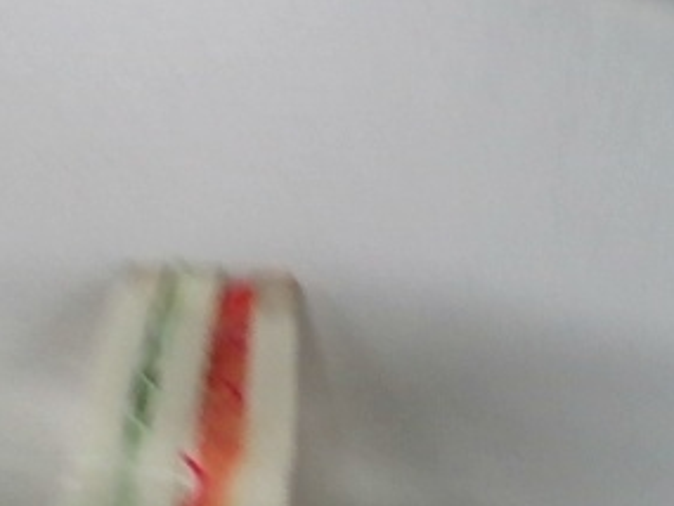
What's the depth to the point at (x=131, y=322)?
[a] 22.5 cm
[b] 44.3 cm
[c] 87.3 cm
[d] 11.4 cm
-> [a] 22.5 cm
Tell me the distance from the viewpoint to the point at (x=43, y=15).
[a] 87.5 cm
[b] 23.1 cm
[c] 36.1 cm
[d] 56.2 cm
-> [b] 23.1 cm
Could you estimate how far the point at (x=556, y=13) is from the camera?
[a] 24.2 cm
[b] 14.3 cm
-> [a] 24.2 cm
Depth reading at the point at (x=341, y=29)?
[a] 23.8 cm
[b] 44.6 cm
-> [a] 23.8 cm
